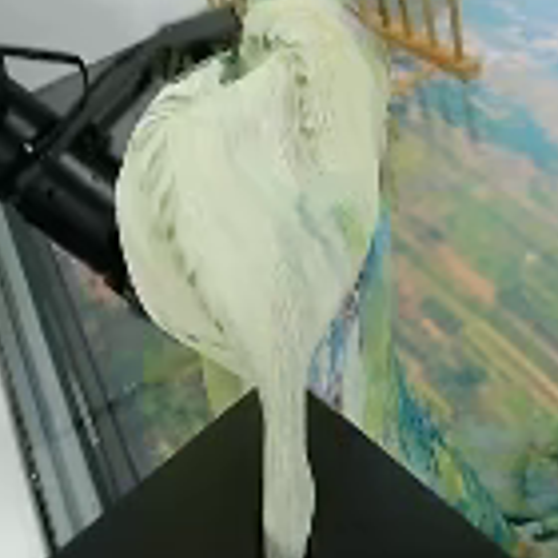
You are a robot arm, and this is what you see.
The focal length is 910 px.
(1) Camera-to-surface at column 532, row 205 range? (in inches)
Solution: The z-distance from the camera to the surface at column 532, row 205 is 28.9 inches.
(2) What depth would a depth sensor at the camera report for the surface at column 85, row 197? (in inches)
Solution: From the viewpoint of this photo, the surface at column 85, row 197 is 23.2 inches away.
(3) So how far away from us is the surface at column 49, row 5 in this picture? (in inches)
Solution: The surface at column 49, row 5 has a depth from the camera of 43.3 inches.
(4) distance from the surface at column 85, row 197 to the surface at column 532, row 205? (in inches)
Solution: The direct distance between the surface at column 85, row 197 and the surface at column 532, row 205 works out to 14.1 inches.
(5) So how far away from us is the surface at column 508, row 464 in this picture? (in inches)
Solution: The distance between the camera and the surface at column 508, row 464 comes out to 22.5 inches.
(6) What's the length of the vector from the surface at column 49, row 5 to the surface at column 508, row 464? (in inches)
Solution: distance from the surface at column 49, row 5 to the surface at column 508, row 464 is roughly 31.7 inches
